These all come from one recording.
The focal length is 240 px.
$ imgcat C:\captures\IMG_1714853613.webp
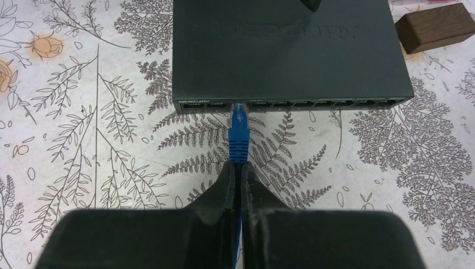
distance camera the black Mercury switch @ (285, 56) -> 144 mm.
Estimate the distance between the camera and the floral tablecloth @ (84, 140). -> 153 mm.
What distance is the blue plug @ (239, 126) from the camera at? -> 137 mm.
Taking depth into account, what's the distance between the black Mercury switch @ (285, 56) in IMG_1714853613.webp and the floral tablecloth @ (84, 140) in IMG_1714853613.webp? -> 136 mm.
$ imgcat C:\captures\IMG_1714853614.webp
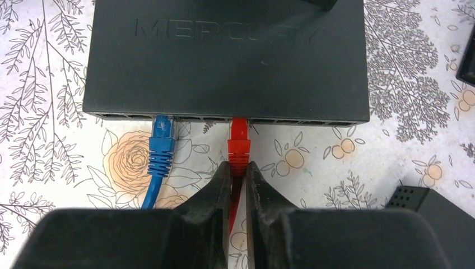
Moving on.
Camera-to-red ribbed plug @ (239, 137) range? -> 133 mm.
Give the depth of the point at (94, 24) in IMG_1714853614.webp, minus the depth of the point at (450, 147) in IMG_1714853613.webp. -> -47 mm.
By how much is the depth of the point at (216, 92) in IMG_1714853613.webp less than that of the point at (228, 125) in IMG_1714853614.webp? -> 20 mm.
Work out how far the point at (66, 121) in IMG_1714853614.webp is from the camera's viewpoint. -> 152 mm.
